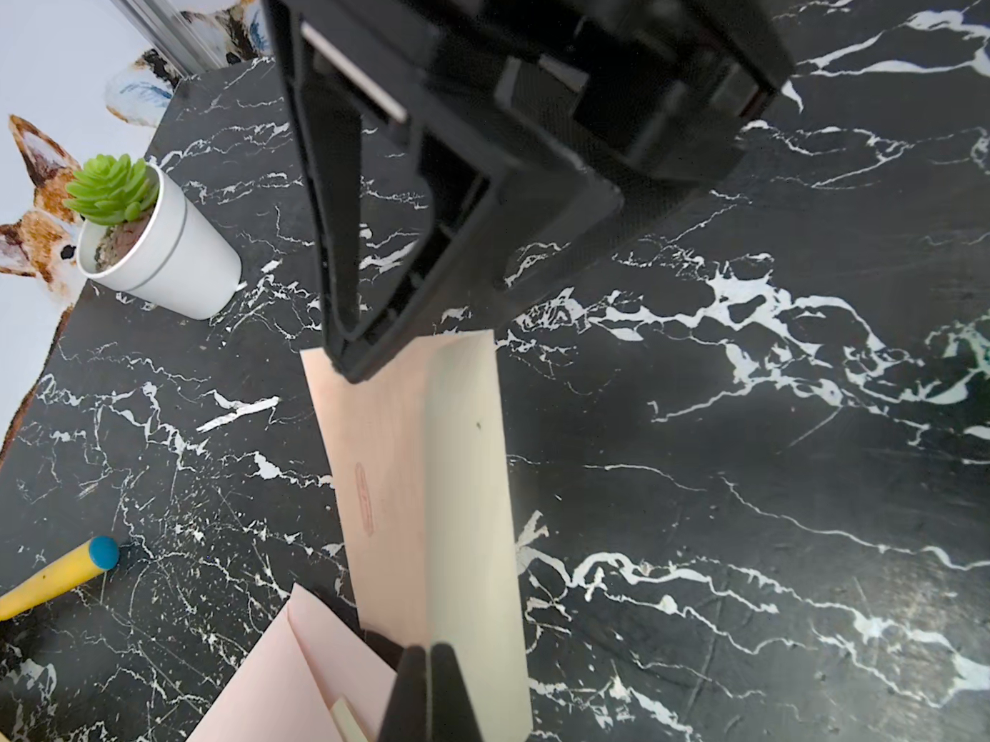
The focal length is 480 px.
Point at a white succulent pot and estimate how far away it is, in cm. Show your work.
Position in the image: (183, 269)
Opposite edges: (123, 291), (205, 218)
Size in the image = √((205 - 123)² + (291 - 218)²) = 110 px
Real size ≈ 7.9 cm
Depth = focal length × real size / size in the image = 480 × 7.9 / 110 = 34.5 cm
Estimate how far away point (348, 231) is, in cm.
10.5
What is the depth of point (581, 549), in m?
0.233
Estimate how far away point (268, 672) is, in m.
0.280
